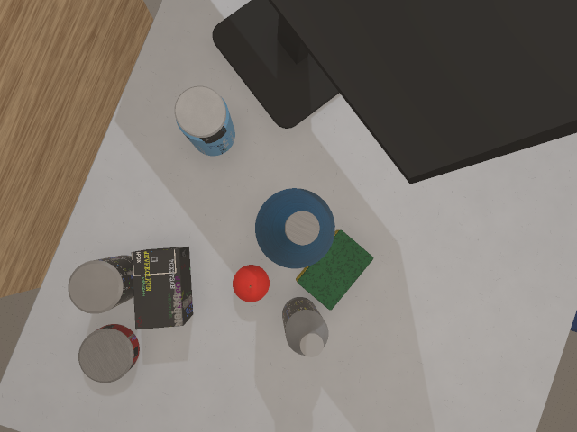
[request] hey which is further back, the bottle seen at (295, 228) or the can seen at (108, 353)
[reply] can
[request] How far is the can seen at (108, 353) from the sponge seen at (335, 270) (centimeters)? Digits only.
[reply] 38.2
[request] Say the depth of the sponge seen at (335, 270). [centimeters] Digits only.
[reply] 59.6
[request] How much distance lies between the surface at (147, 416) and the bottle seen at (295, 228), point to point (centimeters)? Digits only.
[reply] 49.3
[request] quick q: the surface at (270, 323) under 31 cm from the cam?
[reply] No.
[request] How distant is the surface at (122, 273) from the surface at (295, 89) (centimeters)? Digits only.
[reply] 40.5
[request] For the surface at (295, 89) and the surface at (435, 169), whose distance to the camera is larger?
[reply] surface at (295, 89)
